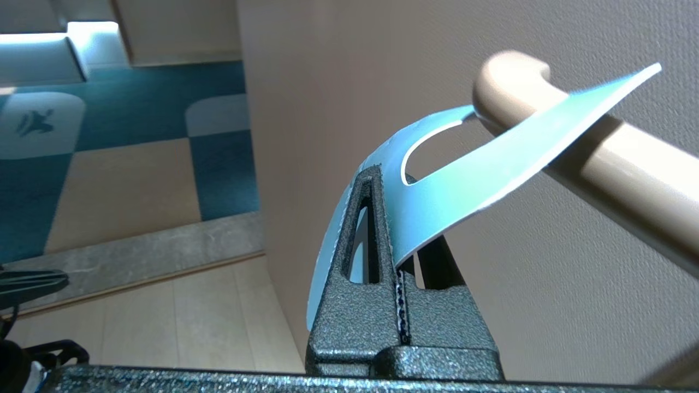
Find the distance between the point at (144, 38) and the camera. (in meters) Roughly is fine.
2.45 m
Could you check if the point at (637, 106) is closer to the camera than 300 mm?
yep
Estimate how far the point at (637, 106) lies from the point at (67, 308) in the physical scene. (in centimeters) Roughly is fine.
144 cm
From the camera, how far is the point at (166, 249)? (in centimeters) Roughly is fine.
128 cm
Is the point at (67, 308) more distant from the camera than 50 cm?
yep
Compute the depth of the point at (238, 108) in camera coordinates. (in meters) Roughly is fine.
2.14 m
